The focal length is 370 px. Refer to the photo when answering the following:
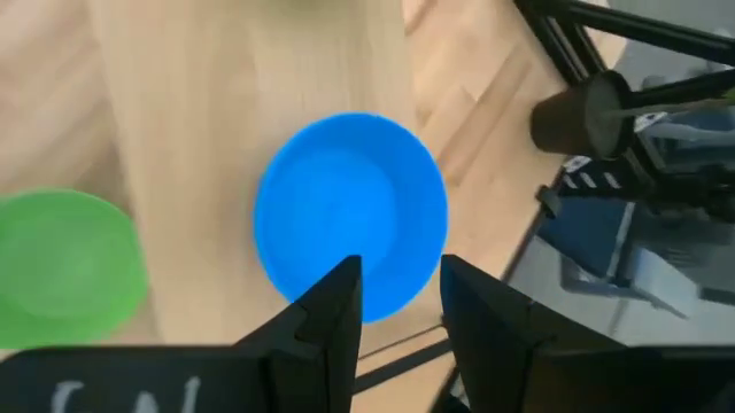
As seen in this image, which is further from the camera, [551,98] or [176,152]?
[551,98]

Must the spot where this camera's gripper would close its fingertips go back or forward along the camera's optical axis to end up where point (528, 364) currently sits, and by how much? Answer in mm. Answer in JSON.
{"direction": "back", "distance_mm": 50}

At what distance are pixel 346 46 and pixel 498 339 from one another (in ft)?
0.769

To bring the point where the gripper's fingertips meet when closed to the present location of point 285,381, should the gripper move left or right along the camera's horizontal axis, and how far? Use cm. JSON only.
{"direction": "left", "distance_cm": 1.9}

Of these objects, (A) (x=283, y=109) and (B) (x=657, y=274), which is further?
(B) (x=657, y=274)

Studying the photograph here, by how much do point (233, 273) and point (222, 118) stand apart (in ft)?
0.309

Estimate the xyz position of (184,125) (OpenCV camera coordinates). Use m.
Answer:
(-0.105, -0.048, 0.209)

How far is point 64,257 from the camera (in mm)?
299

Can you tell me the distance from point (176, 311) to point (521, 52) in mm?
557

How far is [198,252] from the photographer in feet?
0.721

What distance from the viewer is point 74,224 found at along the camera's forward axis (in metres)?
0.300

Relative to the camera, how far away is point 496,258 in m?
0.542

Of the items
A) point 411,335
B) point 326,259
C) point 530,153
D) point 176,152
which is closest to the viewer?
point 176,152

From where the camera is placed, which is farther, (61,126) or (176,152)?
(61,126)

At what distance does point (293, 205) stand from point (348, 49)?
116 millimetres

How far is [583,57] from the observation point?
1.915ft

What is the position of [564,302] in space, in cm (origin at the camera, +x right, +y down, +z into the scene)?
(101.8, 48.4, 194.0)

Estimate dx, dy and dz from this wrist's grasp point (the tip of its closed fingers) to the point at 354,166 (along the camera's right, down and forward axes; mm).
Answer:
(-21, -47, 130)

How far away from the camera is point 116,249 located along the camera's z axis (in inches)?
12.38

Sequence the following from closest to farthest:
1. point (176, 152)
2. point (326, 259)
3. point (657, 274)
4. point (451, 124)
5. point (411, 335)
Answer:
point (176, 152) → point (326, 259) → point (411, 335) → point (451, 124) → point (657, 274)

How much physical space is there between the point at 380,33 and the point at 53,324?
33.9 cm

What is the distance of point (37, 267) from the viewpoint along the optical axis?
29.1 cm

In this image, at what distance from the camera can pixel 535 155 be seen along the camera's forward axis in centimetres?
57.0

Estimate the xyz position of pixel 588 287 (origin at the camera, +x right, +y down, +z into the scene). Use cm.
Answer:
(71.2, 25.2, 120.6)

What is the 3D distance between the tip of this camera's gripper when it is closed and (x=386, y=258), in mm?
143

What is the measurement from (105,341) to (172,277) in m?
0.172

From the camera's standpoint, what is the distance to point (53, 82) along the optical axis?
0.956 feet
